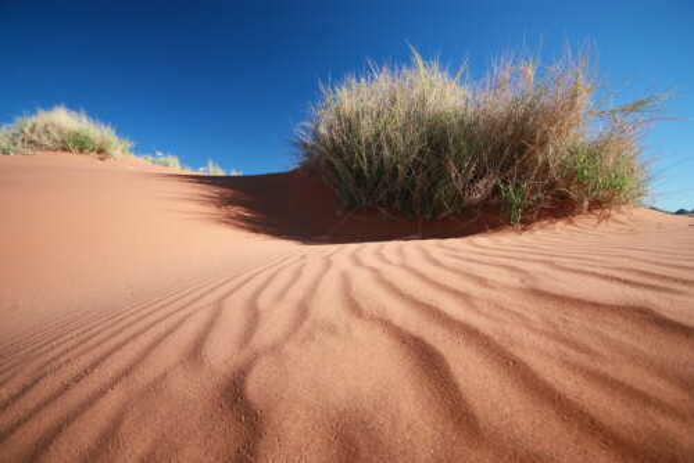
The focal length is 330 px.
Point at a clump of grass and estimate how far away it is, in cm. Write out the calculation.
Location: (478, 140)
Edge pixels: (297, 137), (639, 140)
Apparent size = √((639 - 297)² + (140 - 137)²) = 342 px
Physical size ≈ 175.0 cm
Depth = focal length × physical size / apparent size = 330 × 175.0 / 342 = 168.9 cm
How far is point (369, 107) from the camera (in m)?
2.136
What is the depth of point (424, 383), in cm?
65.2
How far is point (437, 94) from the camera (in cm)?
197.1
